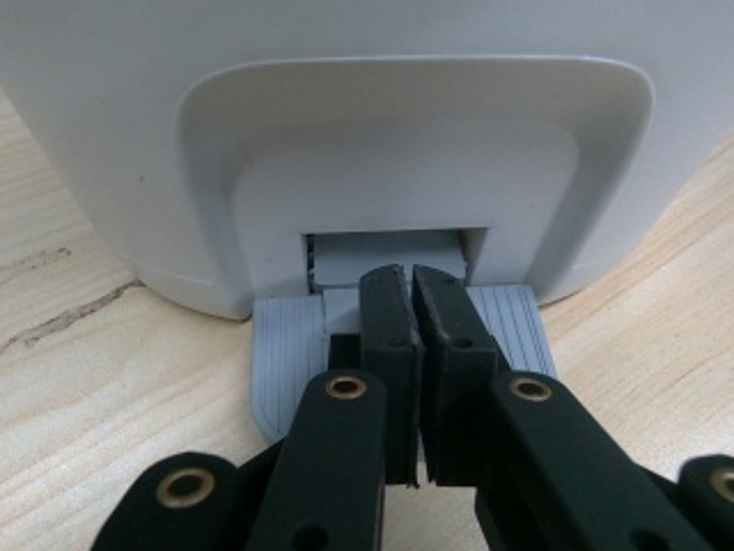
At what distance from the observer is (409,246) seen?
0.373 feet

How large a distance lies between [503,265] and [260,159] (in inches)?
2.49

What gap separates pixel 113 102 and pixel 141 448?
7.7 centimetres

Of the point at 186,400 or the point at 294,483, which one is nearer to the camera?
the point at 294,483

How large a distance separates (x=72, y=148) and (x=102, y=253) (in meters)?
0.068

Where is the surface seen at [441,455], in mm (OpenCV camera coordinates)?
(11, 28, 77)

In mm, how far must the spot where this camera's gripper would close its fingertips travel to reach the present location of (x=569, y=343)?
48

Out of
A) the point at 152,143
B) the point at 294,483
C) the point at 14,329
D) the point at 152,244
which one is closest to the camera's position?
the point at 294,483

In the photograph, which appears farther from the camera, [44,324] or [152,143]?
[44,324]

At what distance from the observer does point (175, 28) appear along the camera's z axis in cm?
6.0

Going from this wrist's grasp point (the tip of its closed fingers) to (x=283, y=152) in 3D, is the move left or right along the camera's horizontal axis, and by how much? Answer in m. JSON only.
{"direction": "left", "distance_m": 0.023}

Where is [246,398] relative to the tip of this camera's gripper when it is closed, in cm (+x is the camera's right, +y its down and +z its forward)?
(-3.6, 2.1, 0.1)

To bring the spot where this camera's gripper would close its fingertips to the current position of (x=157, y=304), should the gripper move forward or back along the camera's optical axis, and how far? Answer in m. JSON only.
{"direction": "forward", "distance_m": 0.020}

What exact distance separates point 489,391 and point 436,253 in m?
0.047

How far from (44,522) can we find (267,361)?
0.191 feet

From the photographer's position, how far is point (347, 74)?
0.065 m

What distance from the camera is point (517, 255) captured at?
4.65 inches

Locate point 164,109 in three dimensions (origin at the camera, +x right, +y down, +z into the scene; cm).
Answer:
(-2.9, -2.4, 7.0)

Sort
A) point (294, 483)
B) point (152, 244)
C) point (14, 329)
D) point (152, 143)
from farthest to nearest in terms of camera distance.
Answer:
point (14, 329) → point (152, 244) → point (152, 143) → point (294, 483)

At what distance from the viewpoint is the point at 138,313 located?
0.434ft

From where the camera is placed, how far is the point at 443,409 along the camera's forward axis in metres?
0.075

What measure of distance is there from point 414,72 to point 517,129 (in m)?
0.027

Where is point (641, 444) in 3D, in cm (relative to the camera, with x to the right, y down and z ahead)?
(6.2, 3.8, 11.3)

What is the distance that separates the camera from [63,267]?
0.463ft

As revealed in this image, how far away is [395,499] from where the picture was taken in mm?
105

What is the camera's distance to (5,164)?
168 mm

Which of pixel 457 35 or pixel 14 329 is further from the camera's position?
pixel 14 329
